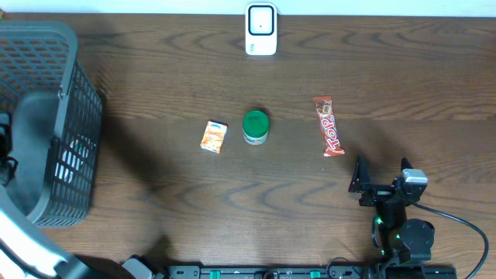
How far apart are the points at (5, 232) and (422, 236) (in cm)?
60.3
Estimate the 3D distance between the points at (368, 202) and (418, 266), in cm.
14.4
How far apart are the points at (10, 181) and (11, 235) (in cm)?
29.2
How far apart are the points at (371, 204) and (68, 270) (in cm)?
56.7
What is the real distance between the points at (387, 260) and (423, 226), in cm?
14.7
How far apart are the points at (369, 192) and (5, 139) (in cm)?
66.9
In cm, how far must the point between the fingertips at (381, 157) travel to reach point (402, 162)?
4.8
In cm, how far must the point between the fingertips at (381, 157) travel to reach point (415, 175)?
7.4
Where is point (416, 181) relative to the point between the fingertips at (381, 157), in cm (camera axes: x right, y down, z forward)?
5.4, 4.6, -4.6
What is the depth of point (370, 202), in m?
0.720
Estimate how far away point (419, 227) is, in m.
0.598
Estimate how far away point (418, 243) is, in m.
0.586
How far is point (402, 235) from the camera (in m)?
0.592
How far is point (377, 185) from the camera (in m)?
0.693
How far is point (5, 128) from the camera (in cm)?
59.8
